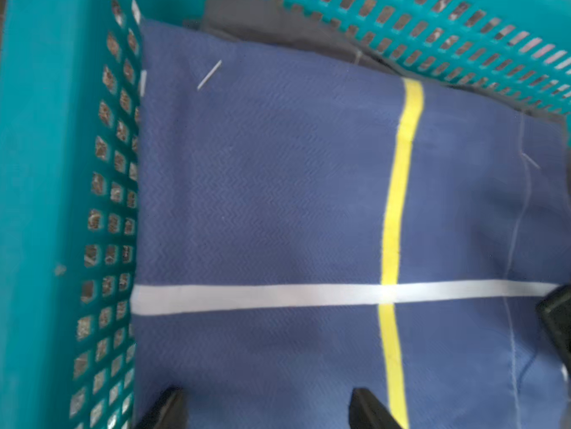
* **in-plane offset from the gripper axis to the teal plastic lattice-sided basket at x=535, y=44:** 12.7cm right / 10.5cm up
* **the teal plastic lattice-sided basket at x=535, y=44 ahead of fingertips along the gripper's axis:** 9.8cm
